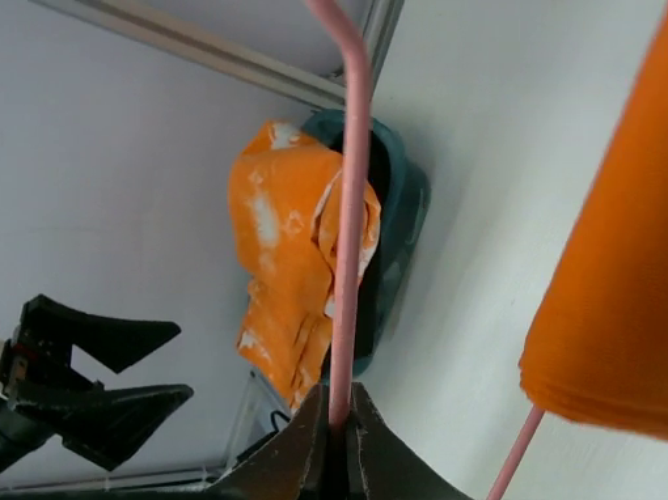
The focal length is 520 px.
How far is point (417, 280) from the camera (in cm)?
63.4
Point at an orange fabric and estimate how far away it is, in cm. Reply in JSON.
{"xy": [283, 190], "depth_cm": 59.8}
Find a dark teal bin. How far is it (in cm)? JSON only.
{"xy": [400, 183], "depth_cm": 55.8}
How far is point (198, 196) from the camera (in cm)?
72.8
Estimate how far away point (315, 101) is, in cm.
70.6
